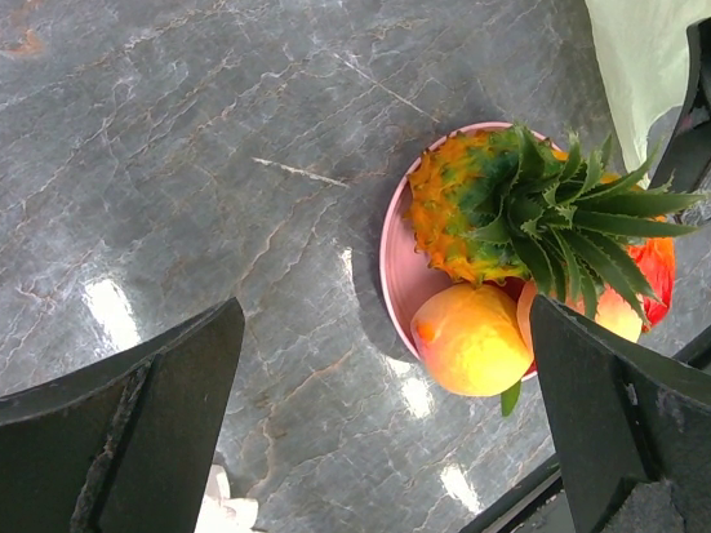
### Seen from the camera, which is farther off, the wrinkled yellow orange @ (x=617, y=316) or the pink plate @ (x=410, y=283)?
The pink plate

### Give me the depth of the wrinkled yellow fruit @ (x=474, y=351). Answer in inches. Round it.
12 inches

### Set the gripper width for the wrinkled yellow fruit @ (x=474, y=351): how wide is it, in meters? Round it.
0.06 meters

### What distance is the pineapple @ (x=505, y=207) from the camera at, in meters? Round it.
0.27 meters

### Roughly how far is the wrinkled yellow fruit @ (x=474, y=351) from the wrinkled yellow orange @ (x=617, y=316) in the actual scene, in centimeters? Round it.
9 centimeters

